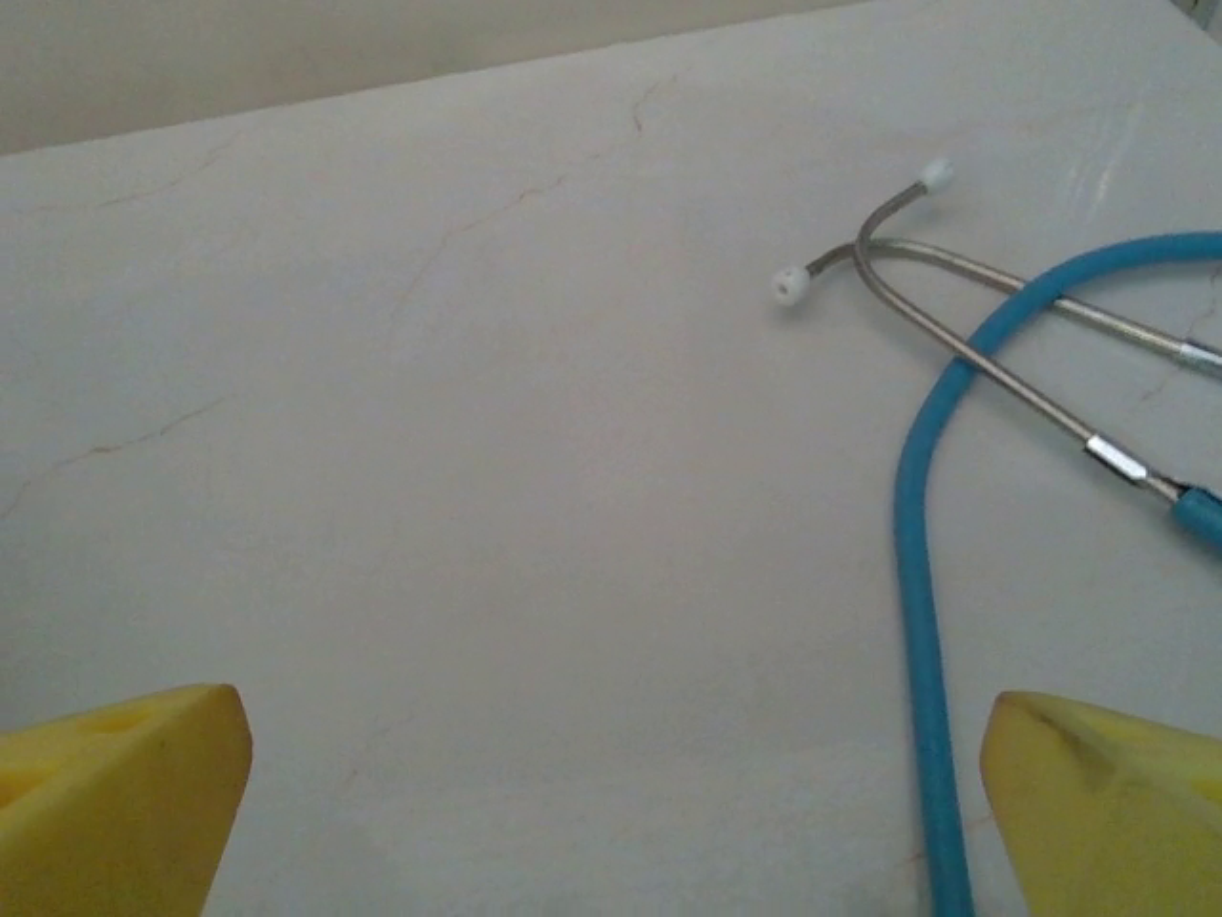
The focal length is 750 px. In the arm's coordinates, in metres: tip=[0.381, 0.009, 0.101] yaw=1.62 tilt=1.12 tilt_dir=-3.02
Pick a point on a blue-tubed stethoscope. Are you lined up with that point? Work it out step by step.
Blue-tubed stethoscope: at (1194, 507)
Spot straight below the gripper: (671, 851)
Error right in the picture ~ 0.131 m
Error up in the picture ~ 0.071 m
Picture right, in the arm's axes = (cos(yaw), sin(yaw)) = (cos(1.62), sin(1.62)) = (-0.049, 0.999)
Picture up, in the arm's axes = (-sin(yaw), cos(yaw)) = (-0.999, -0.049)
Move = error right * picture right + error up * picture up = 0.131 * (-0.049, 0.999) + 0.071 * (-0.999, -0.049) = (-0.077, 0.127) m
Target = tip + move = (0.381, 0.009) + (-0.077, 0.127) = (0.304, 0.136) m
Distance to move = sqrt((-0.077)**2 + 0.127**2) = 0.149 m
Lined up (within 0.02 m)? 0.149 >= 0.02, so no
